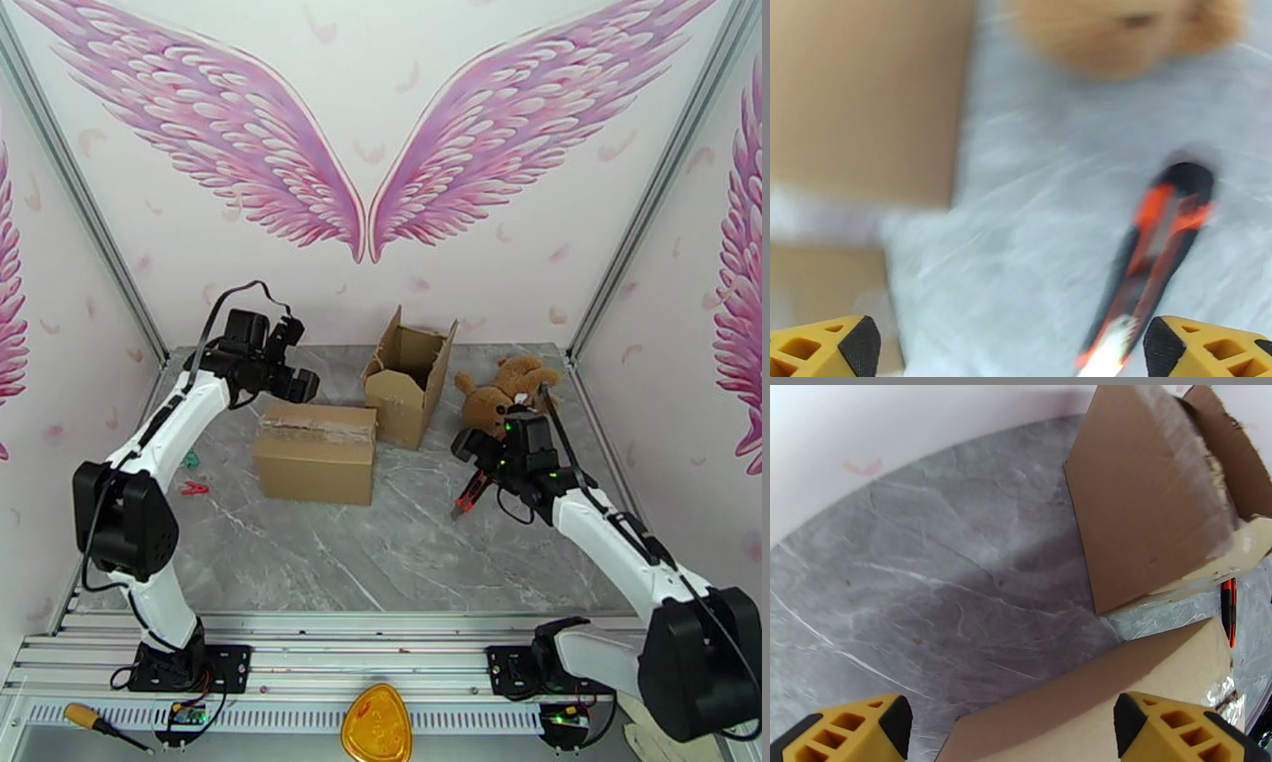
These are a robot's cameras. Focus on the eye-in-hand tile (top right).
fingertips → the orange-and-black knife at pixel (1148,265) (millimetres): 110
